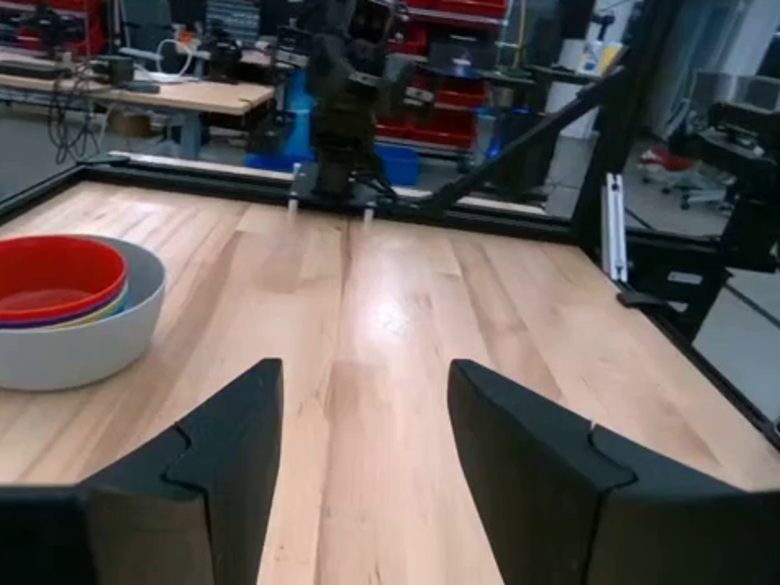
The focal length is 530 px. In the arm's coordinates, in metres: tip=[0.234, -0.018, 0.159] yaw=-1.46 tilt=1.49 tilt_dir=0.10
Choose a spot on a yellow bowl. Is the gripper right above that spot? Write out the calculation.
Yellow bowl: at (94, 317)
Going straight down, the gripper lands: below the image
Gap right in the image: about -0.143 m
Gap up in the image: about 0.216 m
Image right, in the arm's axes = (cos(yaw), sin(yaw)) = (cos(-1.46), sin(-1.46)) = (0.111, -0.994)
Image up, in the arm's axes = (-sin(yaw), cos(yaw)) = (0.994, 0.111)
Move = gap right * image right + gap up * image up = -0.143 * (0.111, -0.994) + 0.216 * (0.994, 0.111) = (0.199, 0.166) m
Target = tip + move = (0.234, -0.018) + (0.199, 0.166) = (0.433, 0.148) m
Distance to move = sqrt(0.199^2 + 0.166^2) = 0.259 m
Lined up (within 0.02 m)? 0.259 >= 0.02, so no
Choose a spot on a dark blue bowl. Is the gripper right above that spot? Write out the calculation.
Dark blue bowl: at (22, 325)
Going straight down, the gripper lands: below the image
Gap right in the image: about -0.176 m
Gap up in the image: about 0.191 m
Image right, in the arm's axes = (cos(yaw), sin(yaw)) = (cos(-1.46), sin(-1.46)) = (0.111, -0.994)
Image up, in the arm's axes = (-sin(yaw), cos(yaw)) = (0.994, 0.111)
Move = gap right * image right + gap up * image up = -0.176 * (0.111, -0.994) + 0.191 * (0.994, 0.111) = (0.170, 0.196) m
Target = tip + move = (0.234, -0.018) + (0.170, 0.196) = (0.404, 0.178) m
Distance to move = sqrt(0.170^2 + 0.196^2) = 0.259 m
Lined up (within 0.02 m)? 0.259 >= 0.02, so no
